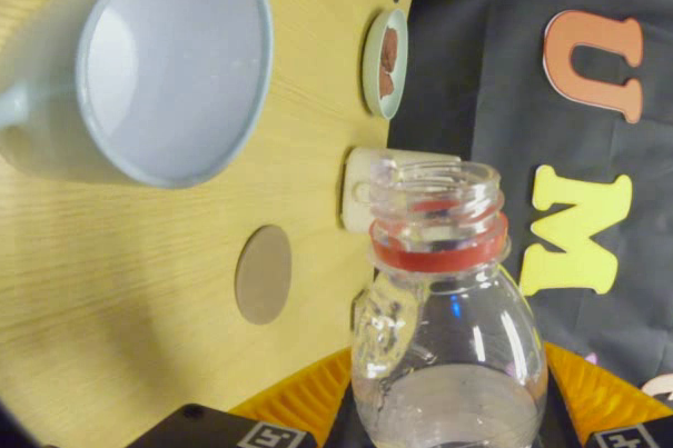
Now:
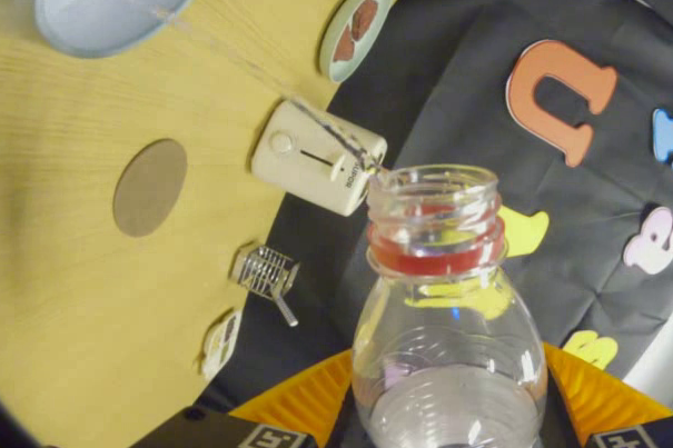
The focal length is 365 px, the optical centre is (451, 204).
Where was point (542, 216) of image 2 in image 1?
[623, 179]
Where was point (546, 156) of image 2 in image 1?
[607, 120]
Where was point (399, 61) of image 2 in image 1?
[435, 76]
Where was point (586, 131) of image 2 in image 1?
[634, 85]
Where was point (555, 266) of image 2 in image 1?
[652, 223]
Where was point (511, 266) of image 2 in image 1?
[609, 235]
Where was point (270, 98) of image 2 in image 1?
[338, 153]
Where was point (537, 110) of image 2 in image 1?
[582, 80]
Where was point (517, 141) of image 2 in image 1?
[575, 116]
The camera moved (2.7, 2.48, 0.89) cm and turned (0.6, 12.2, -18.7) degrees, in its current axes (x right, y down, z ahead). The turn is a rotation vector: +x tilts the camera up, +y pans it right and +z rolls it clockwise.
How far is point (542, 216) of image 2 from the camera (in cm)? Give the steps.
In image 1: (623, 179)
Lens distortion: too large to triangulate
Depth ≈ 95.8 cm
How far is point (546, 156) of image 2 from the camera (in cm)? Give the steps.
In image 1: (607, 120)
Lens distortion: too large to triangulate
Depth ≈ 93.6 cm
